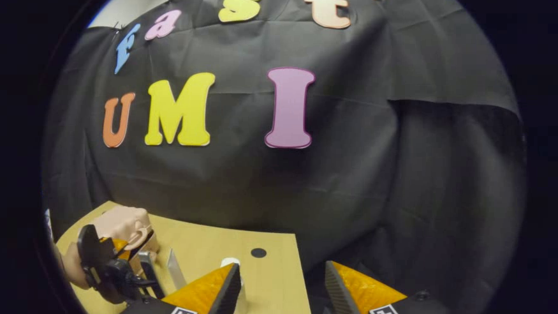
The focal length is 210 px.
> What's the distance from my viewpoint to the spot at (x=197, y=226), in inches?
30.2 inches.
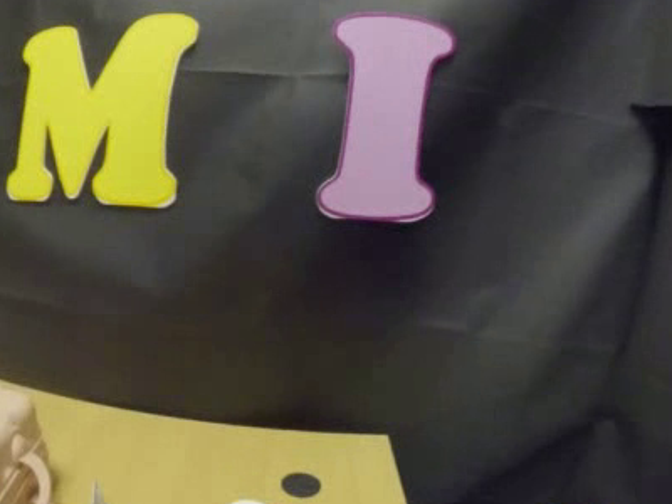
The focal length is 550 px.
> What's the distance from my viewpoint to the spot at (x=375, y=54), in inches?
28.2 inches.
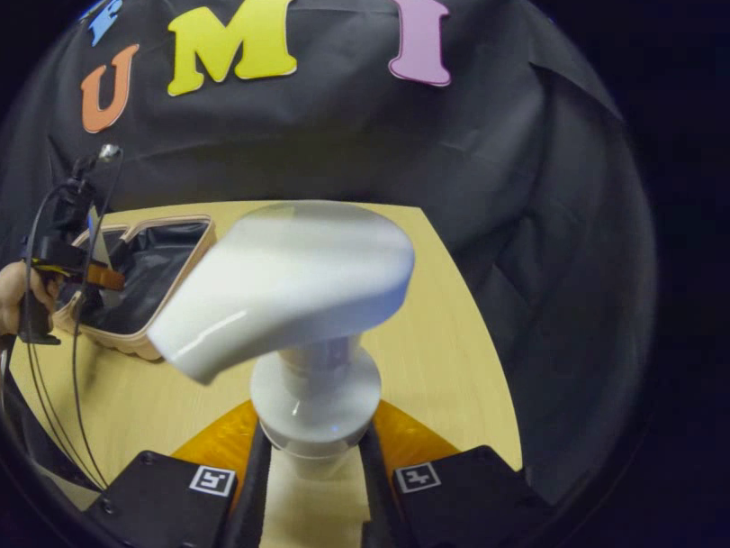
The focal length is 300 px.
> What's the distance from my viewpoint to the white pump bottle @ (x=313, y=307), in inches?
2.1 inches.
